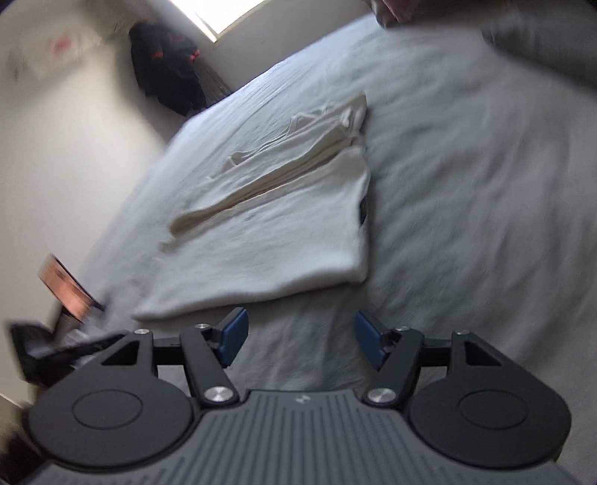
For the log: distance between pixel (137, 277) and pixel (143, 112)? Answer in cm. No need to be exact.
244 centimetres
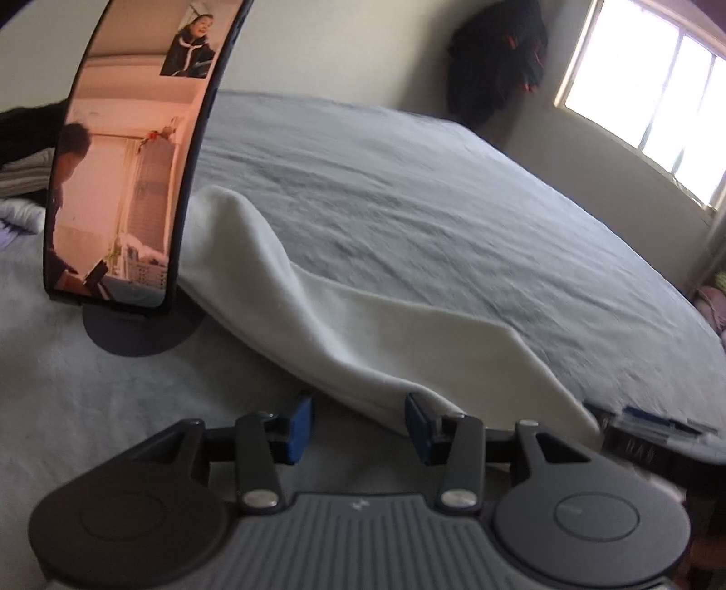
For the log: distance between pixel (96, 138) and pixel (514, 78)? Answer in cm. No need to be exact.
238 centimetres
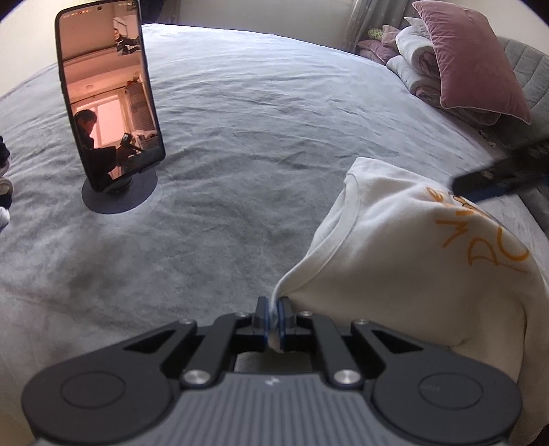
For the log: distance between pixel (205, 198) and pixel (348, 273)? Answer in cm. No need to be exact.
15 centimetres
